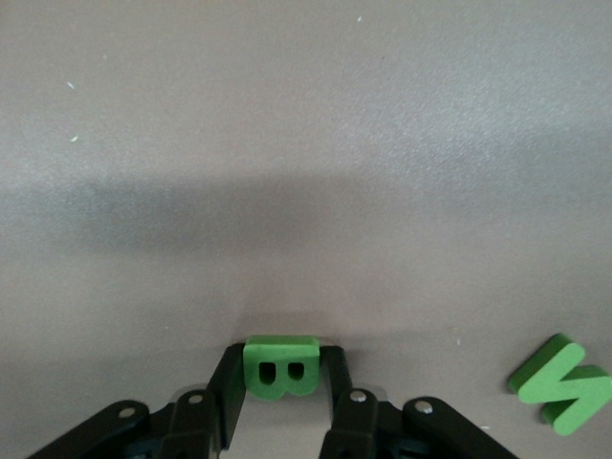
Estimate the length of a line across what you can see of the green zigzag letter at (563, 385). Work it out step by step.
Actual size ~ 3.3 cm
Edges: (532, 354), (593, 415)
Size in pixels = sqrt((593 - 532)**2 + (415 - 354)**2) = 86 px
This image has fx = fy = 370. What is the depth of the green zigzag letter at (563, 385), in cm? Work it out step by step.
Distance = focal length * actual size / size in pixels = 370 * 3.3 / 86 = 14.2 cm
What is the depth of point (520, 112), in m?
0.140
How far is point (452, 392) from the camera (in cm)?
15.7
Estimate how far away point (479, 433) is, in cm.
9.6
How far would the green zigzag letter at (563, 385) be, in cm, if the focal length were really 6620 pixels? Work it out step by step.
Distance = focal length * actual size / size in pixels = 6620 * 3.3 / 86 = 254.0 cm
